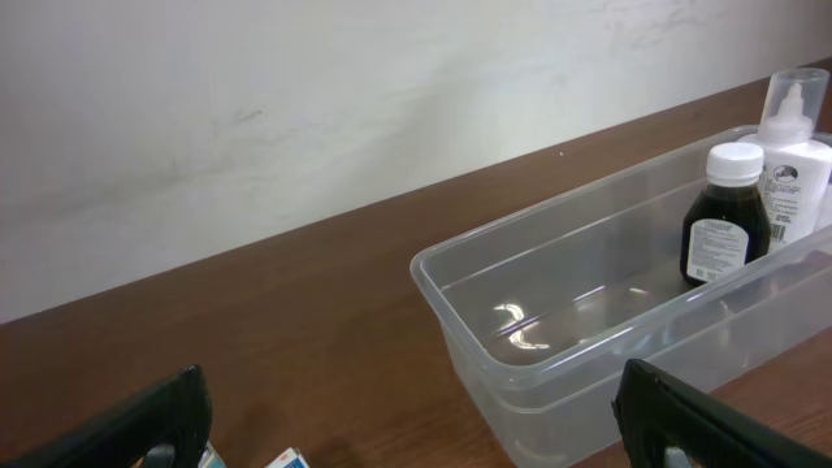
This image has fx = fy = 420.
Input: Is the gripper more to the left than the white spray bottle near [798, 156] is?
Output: yes
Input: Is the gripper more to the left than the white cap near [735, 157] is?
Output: yes
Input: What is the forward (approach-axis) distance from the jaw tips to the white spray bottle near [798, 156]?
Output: 22.3 cm
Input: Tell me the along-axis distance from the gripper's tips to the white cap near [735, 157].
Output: 20.2 cm
